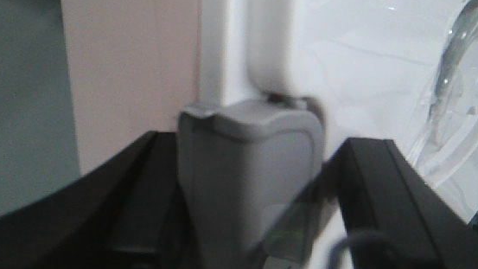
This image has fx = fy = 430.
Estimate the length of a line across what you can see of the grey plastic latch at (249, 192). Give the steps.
Actual size ≈ 2.7 cm
Edge pixels: (184, 192), (301, 192)
Size in the image = 301 − 184 = 117 px
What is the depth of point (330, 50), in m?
0.105
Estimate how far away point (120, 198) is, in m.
0.086
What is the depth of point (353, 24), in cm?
11.0
